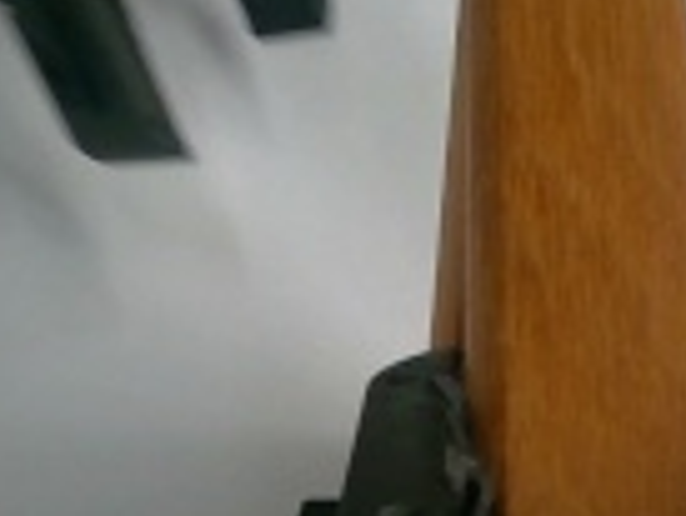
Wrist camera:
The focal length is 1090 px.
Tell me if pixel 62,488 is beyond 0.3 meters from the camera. no
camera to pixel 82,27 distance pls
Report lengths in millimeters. Somewhere near 218 millimeters.
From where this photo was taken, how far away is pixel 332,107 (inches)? About 12.3 inches.
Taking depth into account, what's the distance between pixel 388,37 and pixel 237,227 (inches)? That's roughly 3.4 inches.
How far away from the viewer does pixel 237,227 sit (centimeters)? 28.2 centimeters or so.
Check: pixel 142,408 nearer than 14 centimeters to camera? no
